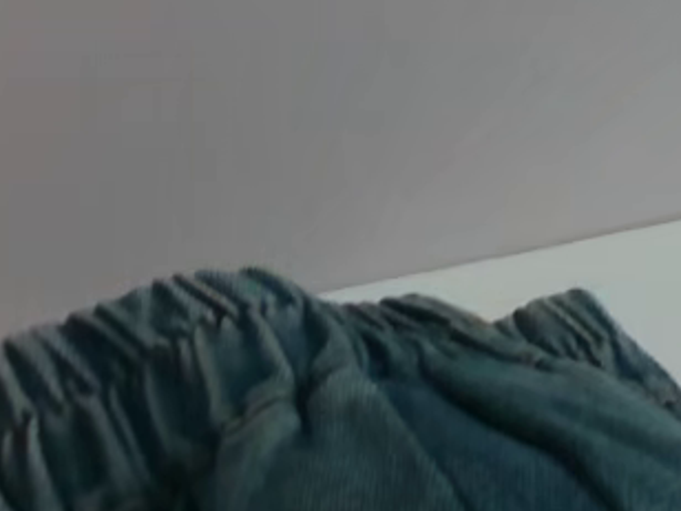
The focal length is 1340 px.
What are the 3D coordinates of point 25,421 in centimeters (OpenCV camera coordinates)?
(-5.8, 3.1, 25.3)

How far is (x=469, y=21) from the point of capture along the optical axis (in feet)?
1.134

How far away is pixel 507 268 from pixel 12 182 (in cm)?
16.5

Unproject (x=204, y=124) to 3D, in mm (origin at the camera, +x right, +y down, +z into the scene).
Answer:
(-32, -31, 323)

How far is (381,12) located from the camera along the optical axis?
0.327 m

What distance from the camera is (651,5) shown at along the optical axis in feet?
1.246

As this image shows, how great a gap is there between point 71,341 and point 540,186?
0.632 ft

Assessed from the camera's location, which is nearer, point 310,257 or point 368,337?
point 368,337

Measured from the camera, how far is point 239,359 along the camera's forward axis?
25.2cm

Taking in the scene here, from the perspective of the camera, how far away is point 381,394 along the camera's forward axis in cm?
24.0

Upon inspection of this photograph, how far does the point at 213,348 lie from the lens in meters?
0.254

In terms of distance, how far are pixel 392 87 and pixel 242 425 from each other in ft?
0.436

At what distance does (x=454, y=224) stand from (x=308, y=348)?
0.156 meters

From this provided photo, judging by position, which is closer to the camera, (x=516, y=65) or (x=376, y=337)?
(x=376, y=337)

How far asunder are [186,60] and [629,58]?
0.146m

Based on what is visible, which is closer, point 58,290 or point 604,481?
point 604,481

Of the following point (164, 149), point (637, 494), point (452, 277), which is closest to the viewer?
point (637, 494)

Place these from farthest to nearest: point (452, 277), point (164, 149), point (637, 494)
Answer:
1. point (452, 277)
2. point (164, 149)
3. point (637, 494)

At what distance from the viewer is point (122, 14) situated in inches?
11.41

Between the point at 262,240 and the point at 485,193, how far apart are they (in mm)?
76

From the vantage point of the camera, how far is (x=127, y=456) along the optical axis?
0.249 meters

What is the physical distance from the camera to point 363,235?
0.383 metres

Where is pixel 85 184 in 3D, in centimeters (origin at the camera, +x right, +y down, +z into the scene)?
(-5.9, -1.6, 31.7)
